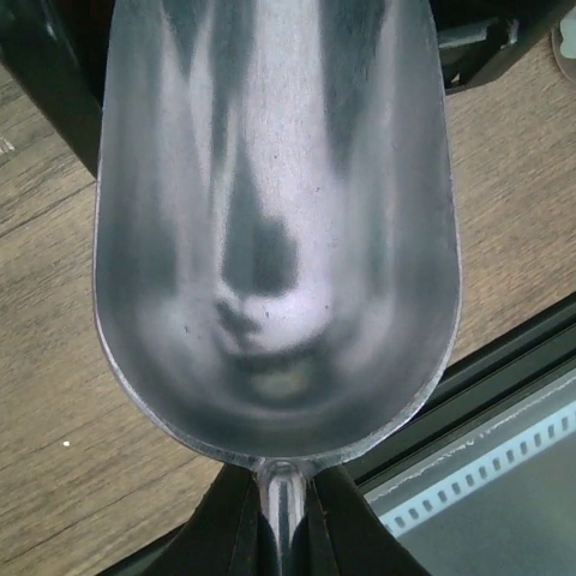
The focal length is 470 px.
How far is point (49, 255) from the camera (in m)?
0.159
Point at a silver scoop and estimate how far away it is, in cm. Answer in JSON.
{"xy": [279, 285], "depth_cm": 9.3}
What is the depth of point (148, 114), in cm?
8.7
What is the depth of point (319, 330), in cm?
9.0
